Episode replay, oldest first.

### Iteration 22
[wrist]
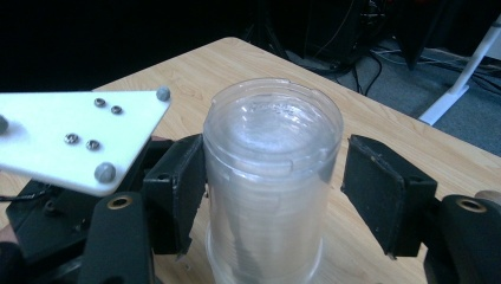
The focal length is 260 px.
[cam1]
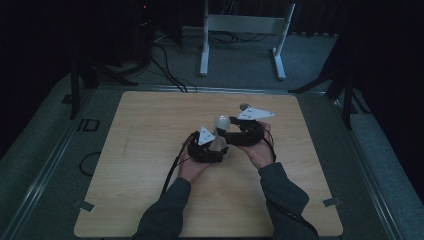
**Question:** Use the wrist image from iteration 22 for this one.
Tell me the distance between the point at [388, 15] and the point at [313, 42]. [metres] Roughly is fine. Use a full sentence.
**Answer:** The point at [313, 42] lies at a distance from the point at [388, 15] of about 0.5 meters.

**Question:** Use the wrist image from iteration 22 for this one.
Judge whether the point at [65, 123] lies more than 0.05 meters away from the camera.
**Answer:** Yes.


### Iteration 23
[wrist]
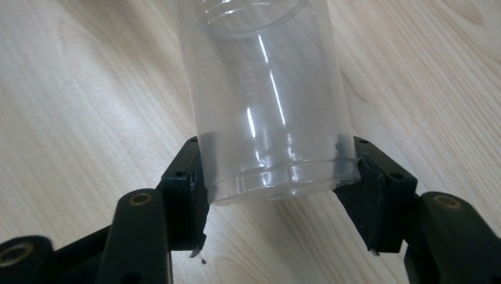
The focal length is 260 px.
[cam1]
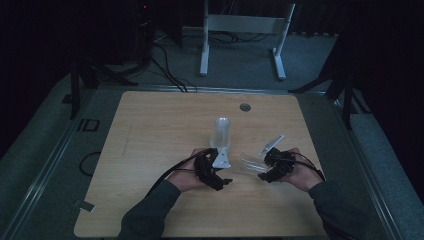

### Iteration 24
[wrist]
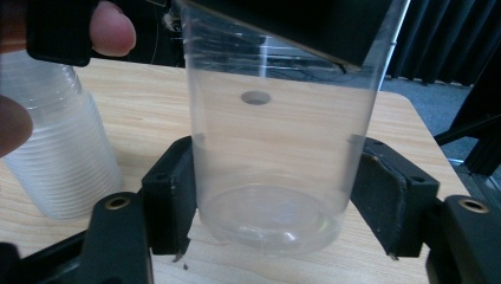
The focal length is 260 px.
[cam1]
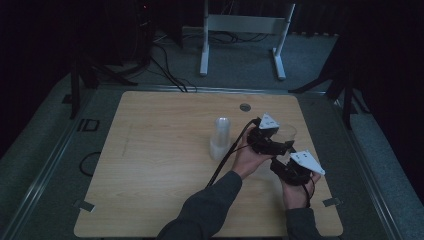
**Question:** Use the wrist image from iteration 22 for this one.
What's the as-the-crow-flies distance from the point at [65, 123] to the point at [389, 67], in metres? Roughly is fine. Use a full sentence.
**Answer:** The estimated distance from the point at [389, 67] to the point at [65, 123] is 1.9 meters.

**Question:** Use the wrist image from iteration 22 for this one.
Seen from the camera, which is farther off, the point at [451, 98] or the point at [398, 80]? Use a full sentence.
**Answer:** Between the point at [451, 98] and the point at [398, 80], the object deeper in the scene is the point at [398, 80].

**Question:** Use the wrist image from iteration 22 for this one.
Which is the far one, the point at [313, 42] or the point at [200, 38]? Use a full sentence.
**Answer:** Comparing the point at [313, 42] with the point at [200, 38], the object at greater depth is the point at [313, 42].

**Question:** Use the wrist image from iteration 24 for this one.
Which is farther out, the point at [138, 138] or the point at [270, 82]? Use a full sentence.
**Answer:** Of the point at [138, 138] and the point at [270, 82], the one farther from the camera is the point at [138, 138].

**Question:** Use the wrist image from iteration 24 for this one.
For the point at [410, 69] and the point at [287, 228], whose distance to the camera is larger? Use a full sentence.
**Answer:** When the point at [410, 69] and the point at [287, 228] are compared by camera distance, the farther is the point at [410, 69].

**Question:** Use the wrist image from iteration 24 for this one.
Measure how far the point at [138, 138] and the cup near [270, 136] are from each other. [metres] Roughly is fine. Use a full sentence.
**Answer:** The point at [138, 138] and the cup near [270, 136] sit about 0.3 meters from each other.

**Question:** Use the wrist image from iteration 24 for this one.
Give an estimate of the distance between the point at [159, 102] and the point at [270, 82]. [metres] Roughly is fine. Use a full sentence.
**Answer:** A string stretched from the point at [159, 102] to the point at [270, 82] would measure 0.4 meters.

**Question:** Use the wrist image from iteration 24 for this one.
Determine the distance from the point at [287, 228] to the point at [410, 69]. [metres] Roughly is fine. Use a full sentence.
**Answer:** distance from the point at [287, 228] to the point at [410, 69] is roughly 2.3 meters

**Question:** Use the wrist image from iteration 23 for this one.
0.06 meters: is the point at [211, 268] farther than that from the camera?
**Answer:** Yes.

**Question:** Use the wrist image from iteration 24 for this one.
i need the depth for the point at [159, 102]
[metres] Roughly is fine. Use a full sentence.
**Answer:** The distance from the camera to the point at [159, 102] is 0.4 meters.

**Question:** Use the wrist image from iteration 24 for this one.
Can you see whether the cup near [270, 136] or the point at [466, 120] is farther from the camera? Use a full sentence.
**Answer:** Of the two, the cup near [270, 136] and the point at [466, 120], the farther is the point at [466, 120].

